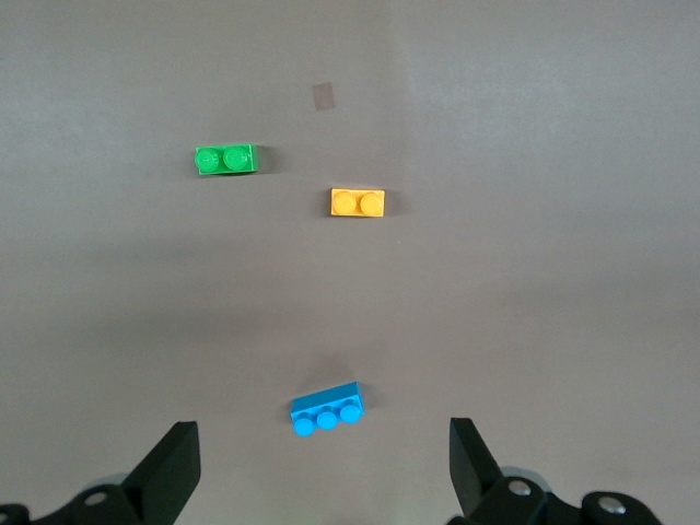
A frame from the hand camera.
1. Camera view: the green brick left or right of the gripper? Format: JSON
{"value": "left"}
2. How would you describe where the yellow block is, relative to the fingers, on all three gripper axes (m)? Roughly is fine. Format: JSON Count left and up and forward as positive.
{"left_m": 0.00, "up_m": 0.11, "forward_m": 0.34}
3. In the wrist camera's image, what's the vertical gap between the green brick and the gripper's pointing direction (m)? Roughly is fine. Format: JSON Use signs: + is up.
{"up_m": 0.16}
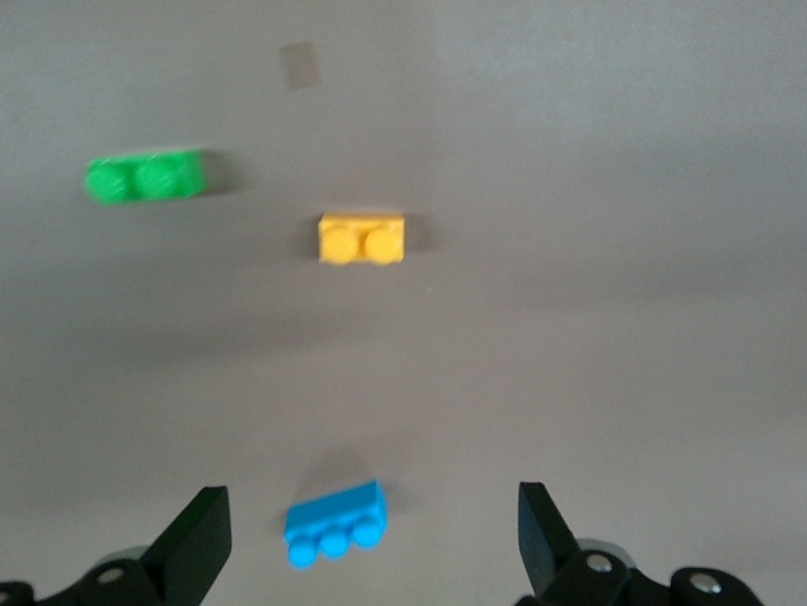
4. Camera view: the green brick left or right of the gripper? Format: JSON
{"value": "left"}
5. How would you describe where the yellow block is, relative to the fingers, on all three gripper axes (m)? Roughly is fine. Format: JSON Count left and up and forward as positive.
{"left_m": 0.03, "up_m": 0.10, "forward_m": 0.20}
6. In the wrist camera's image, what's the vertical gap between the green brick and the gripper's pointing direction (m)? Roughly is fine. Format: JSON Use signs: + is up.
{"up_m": 0.14}
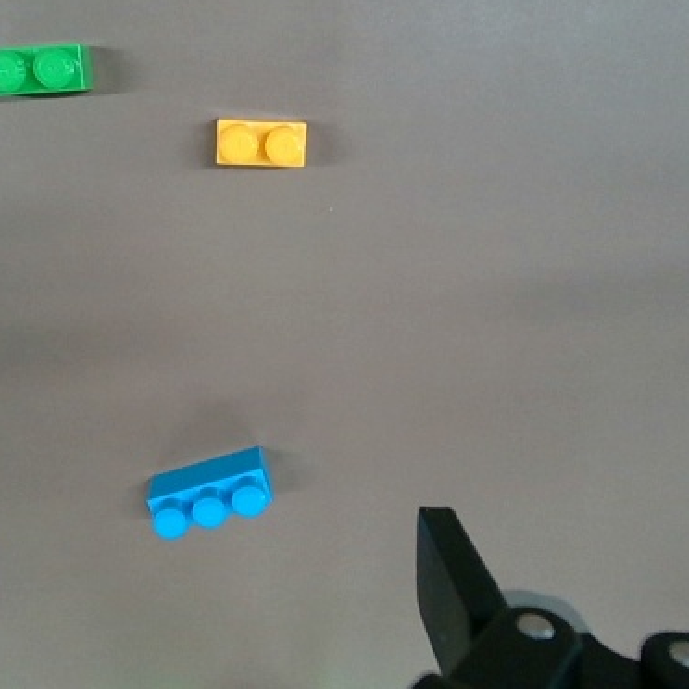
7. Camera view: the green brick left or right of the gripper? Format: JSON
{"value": "left"}
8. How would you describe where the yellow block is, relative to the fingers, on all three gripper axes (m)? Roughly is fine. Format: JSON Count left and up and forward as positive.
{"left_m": 0.00, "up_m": 0.11, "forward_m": 0.34}
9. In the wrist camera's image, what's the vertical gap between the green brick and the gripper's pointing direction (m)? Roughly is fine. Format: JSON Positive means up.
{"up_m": 0.16}
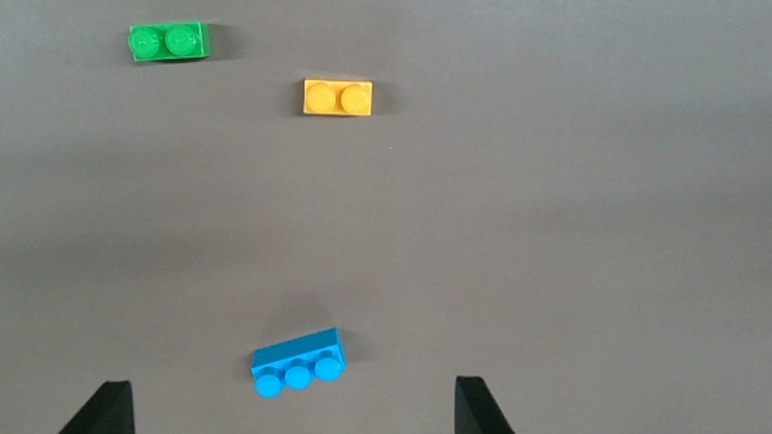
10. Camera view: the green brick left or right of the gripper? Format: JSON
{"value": "left"}
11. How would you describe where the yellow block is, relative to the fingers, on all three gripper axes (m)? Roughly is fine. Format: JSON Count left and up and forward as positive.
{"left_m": -0.01, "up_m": 0.11, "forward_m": 0.34}
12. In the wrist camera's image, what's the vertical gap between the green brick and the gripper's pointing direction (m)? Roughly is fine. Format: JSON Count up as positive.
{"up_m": 0.16}
